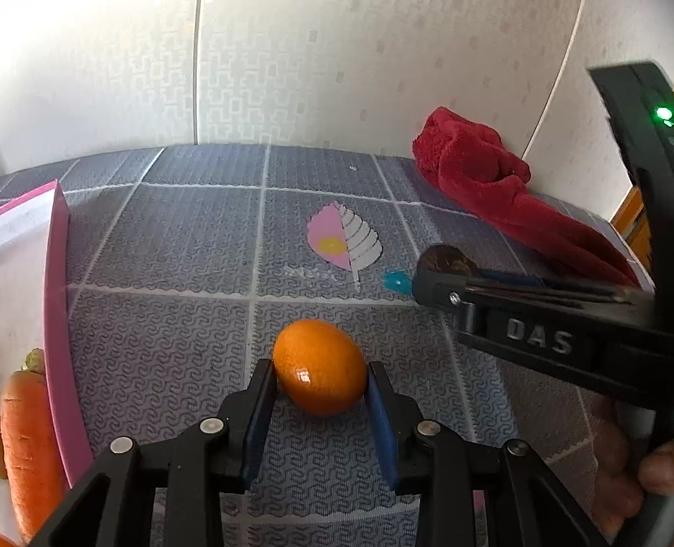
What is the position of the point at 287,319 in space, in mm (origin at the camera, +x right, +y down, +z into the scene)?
(-24, 22, 145)

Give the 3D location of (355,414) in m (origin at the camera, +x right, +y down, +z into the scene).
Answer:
(0.008, 0.060, 0.120)

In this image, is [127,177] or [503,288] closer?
[503,288]

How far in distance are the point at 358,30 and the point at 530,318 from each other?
0.269m

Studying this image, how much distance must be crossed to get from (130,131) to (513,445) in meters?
0.358

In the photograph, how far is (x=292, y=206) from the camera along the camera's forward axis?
0.686ft

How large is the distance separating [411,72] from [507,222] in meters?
0.167

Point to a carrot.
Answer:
[31,444]

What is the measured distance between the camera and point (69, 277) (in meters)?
0.130

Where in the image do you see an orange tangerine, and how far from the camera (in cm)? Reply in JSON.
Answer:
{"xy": [320, 366], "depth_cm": 10.2}

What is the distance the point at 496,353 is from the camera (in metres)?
0.079

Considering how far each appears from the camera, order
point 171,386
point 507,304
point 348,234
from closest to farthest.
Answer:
1. point 507,304
2. point 171,386
3. point 348,234

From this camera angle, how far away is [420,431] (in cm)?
7.4

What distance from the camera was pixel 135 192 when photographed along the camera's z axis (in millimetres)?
189

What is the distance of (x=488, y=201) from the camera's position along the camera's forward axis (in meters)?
0.215

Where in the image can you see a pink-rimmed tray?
(54, 300)

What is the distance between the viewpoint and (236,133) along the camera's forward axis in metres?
0.266

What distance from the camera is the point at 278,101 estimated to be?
0.820ft

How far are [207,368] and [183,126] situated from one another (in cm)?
24.4

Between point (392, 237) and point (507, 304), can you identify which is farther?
point (392, 237)
